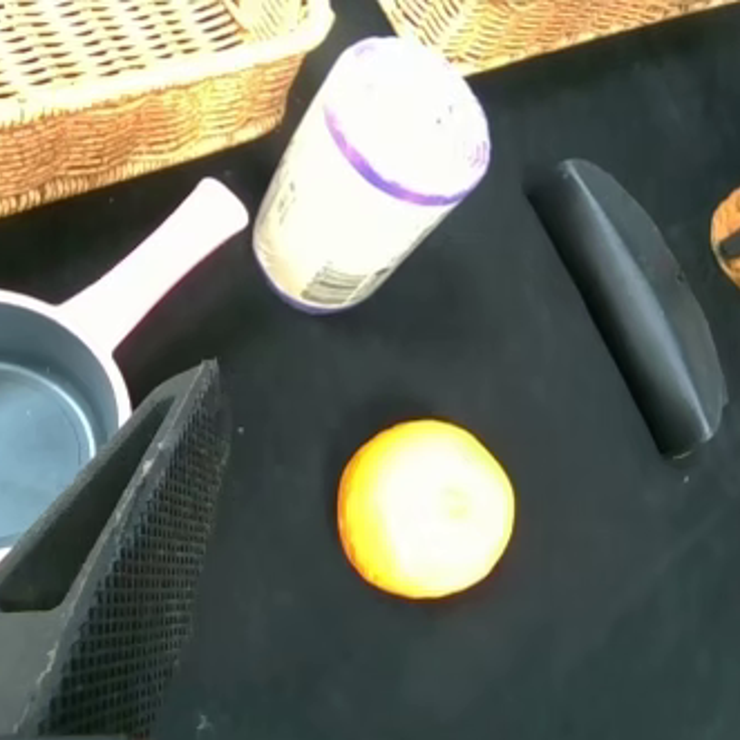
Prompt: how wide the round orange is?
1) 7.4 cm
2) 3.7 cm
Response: 1

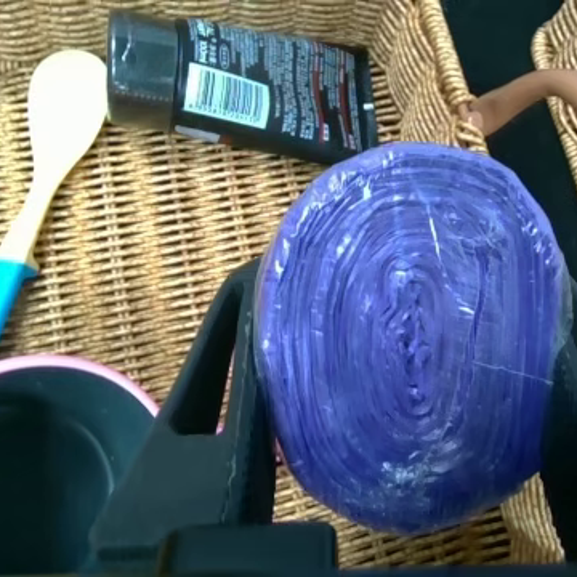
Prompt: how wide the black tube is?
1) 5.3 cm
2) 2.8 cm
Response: 1

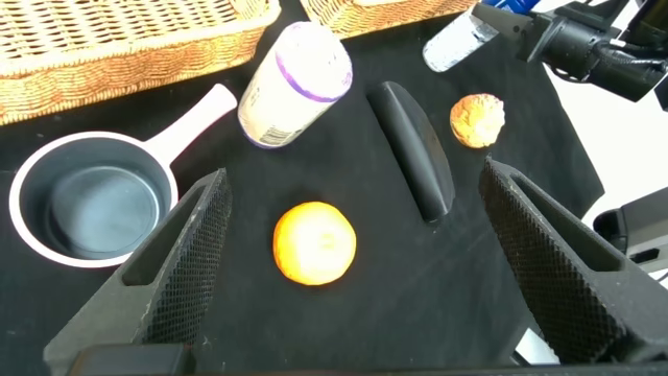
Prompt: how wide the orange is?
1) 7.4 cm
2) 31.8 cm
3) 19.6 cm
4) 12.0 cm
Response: 1

